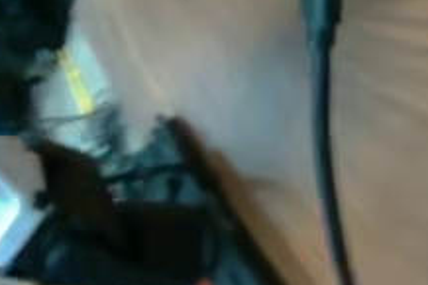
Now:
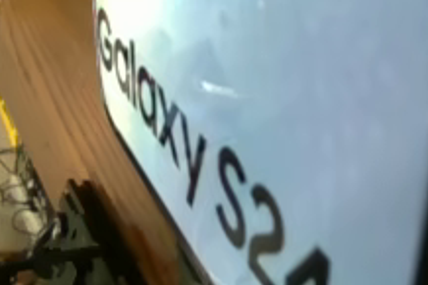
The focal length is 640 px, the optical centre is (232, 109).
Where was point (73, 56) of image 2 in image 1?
[161, 6]
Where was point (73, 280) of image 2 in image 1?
[165, 192]
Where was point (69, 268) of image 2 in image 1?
[162, 182]
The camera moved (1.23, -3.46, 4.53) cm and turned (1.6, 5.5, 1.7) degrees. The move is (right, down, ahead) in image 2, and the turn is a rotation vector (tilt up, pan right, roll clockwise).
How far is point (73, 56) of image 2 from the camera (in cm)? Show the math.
In image 1: (161, 6)
Lens distortion: small
Without the rotation = (161, 6) rotated by (-1.6, -5.5, -1.7) degrees = (96, 26)
Parallax in y = 26 − 56 = -30 px
Pixels from centre = 26 − 109 = -83 px
Depth = (focal length × move down − pixels from centre × move ahead) / parallax = (640 × (-3.46) − (-83) × 4.53) / (-30) = (-2214.4 − (-375.99)) / (-30) = -1838.41 / (-30) = 61.3 cm
